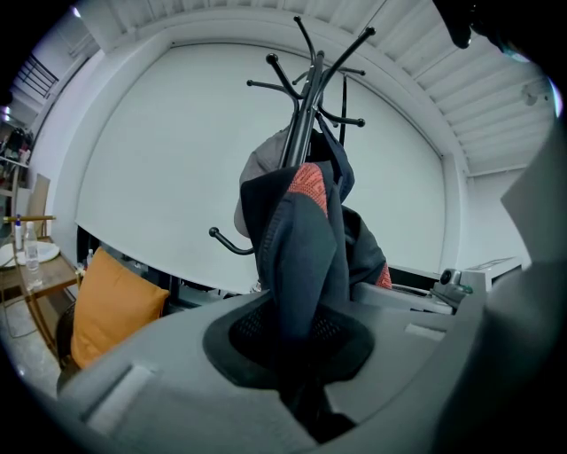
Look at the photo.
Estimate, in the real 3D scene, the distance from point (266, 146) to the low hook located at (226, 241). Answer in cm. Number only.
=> 22
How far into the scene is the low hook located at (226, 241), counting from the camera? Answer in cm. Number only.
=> 24
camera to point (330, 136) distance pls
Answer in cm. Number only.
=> 22
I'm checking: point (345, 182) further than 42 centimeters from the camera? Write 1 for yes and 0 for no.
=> 0
